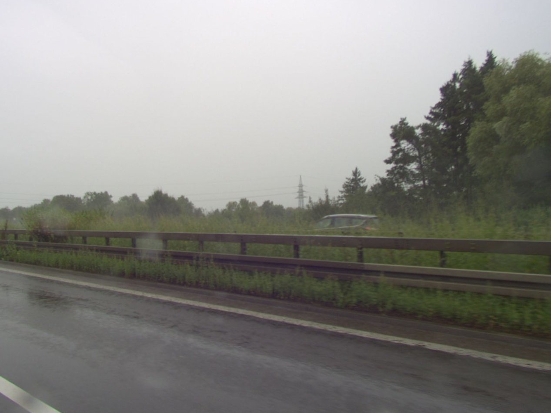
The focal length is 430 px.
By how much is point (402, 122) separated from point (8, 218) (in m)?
38.8

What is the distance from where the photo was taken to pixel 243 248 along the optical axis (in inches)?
382

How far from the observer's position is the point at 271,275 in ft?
27.0

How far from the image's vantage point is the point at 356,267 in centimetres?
725

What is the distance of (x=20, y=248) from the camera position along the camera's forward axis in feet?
49.1

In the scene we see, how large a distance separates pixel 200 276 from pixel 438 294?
4.81 meters

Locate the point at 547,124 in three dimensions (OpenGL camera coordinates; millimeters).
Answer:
(16930, 4941, -29317)

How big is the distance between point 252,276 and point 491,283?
163 inches

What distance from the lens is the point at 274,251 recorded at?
9.75 m

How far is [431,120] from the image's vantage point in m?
51.9

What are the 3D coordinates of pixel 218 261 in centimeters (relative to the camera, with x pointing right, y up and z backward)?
(-122, -114, -906)

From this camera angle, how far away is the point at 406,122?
47.6 meters

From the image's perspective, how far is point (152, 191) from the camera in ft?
154

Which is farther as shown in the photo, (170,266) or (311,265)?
(170,266)

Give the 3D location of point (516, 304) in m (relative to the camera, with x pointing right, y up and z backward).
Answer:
(3.10, -1.25, -5.99)

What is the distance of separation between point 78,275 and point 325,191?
26769 millimetres

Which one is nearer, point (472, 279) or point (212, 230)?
point (472, 279)

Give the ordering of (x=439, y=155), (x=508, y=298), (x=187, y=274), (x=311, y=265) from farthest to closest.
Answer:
(x=439, y=155), (x=187, y=274), (x=311, y=265), (x=508, y=298)

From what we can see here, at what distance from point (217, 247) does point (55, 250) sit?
680 centimetres

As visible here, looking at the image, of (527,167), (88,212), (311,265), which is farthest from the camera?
(527,167)

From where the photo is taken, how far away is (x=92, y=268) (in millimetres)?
11771

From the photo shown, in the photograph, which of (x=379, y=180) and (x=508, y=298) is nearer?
(x=508, y=298)

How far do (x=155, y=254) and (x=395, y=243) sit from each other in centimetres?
580
